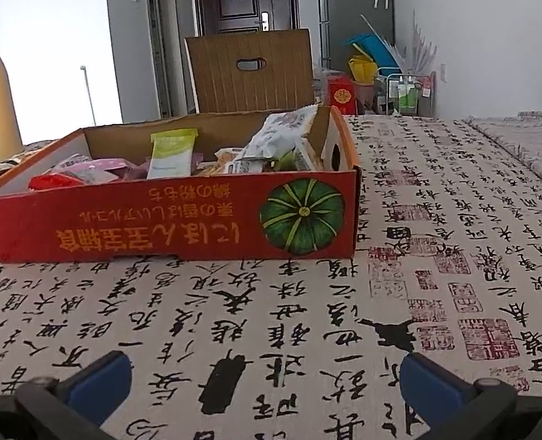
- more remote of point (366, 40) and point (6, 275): point (366, 40)
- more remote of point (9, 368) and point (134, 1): point (134, 1)
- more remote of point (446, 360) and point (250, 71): point (250, 71)
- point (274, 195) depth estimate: 27.7 centimeters
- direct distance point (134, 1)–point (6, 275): 324.1 centimeters
